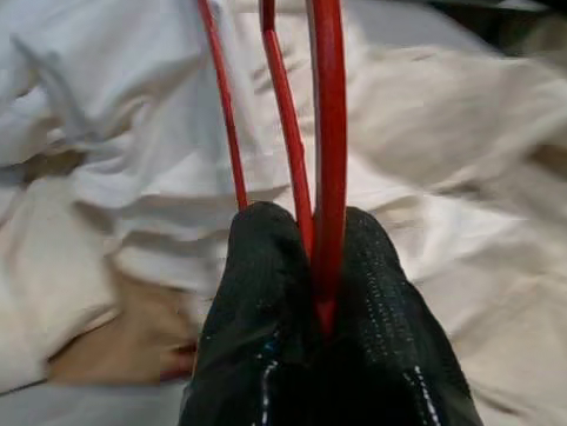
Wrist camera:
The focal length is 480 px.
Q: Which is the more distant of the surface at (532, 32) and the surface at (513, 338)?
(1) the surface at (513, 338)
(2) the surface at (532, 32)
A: (2)
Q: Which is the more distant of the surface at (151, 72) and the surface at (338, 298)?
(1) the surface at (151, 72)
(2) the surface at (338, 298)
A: (1)
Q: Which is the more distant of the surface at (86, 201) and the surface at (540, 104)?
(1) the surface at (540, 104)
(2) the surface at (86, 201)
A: (1)
